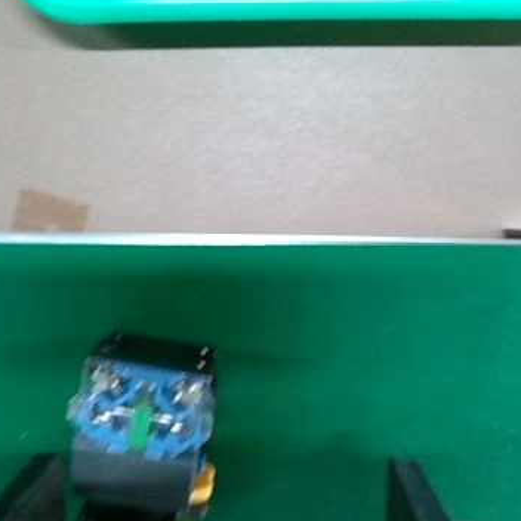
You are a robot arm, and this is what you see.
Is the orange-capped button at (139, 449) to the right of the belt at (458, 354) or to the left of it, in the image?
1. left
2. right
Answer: 1
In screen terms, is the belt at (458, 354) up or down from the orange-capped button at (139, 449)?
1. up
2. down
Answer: 1
